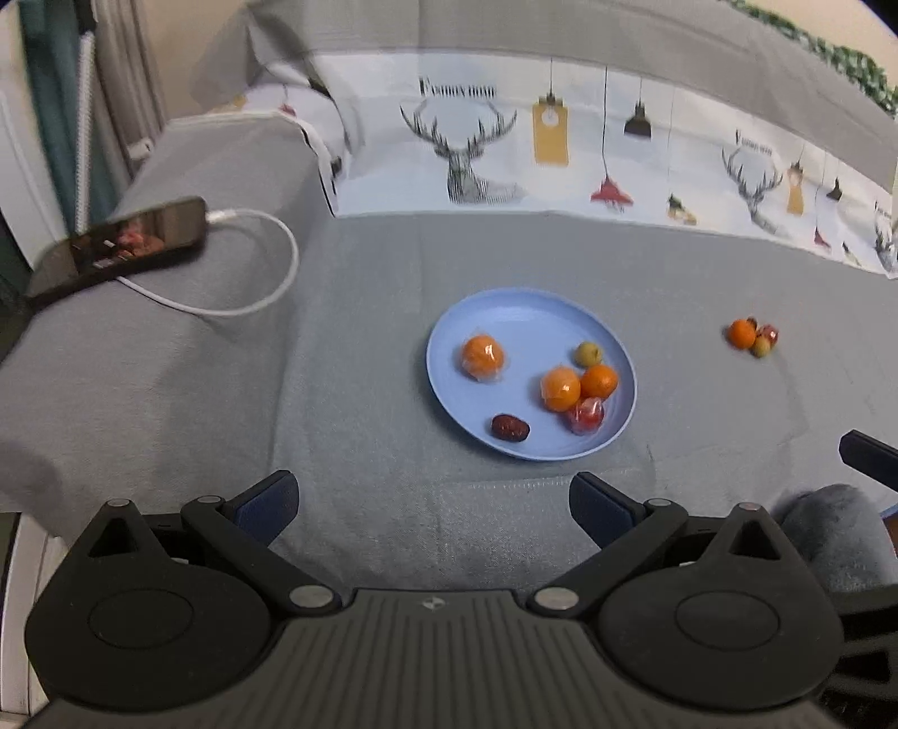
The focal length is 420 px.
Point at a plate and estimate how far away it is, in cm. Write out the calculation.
Location: (522, 314)
Opposite edges: (434, 328), (627, 423)
Span in the image = √((627 - 434)² + (423 - 328)²) = 215 px
Real span ≈ 19.7 cm
Depth = focal length · real span / span in the image = 420 · 19.7 / 215 = 38.5 cm
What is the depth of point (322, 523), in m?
0.30
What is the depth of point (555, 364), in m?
0.39
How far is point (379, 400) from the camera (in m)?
0.37
